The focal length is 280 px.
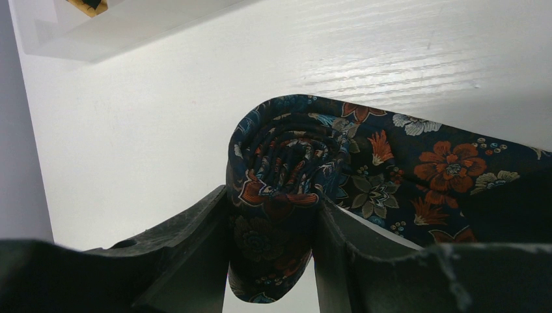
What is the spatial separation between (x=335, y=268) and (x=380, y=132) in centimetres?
11.6

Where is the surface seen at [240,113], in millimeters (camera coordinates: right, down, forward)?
(-32, -37, 230)

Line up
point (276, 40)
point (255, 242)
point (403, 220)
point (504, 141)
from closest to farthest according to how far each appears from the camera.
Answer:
point (255, 242)
point (504, 141)
point (403, 220)
point (276, 40)

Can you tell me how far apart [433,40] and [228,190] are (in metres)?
0.140

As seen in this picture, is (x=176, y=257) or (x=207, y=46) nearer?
(x=176, y=257)

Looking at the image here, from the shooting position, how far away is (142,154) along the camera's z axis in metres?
0.301

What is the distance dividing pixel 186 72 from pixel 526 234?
10.37 inches

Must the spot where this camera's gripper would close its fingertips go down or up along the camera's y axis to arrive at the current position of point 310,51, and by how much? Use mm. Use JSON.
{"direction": "up", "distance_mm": 91}

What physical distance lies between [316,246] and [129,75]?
275 mm

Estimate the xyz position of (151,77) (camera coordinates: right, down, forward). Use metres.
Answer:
(-0.126, -0.081, 0.275)

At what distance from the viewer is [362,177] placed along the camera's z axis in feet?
0.579

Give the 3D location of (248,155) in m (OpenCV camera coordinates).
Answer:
(-0.016, -0.002, 0.150)

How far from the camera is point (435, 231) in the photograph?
16.3 centimetres

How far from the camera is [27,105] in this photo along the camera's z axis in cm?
45.7

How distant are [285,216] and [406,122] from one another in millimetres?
97

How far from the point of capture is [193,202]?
0.275 m

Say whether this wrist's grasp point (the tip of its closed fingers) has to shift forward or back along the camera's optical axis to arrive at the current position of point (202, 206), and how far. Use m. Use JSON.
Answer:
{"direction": "back", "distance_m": 0.039}

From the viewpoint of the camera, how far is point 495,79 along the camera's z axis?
0.147 metres

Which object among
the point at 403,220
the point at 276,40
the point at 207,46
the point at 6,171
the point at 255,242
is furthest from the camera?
the point at 6,171

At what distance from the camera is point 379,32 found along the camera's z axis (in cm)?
17.1

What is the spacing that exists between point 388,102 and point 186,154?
18.4cm

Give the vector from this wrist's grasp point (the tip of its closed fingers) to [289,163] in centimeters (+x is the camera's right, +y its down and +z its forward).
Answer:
(1.0, -1.5, 0.9)

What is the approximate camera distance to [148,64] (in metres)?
0.274

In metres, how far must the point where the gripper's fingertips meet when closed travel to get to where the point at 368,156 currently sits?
0.065

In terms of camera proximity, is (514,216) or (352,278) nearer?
(352,278)

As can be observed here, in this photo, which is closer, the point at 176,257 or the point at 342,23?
the point at 176,257

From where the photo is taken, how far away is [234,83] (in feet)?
0.749
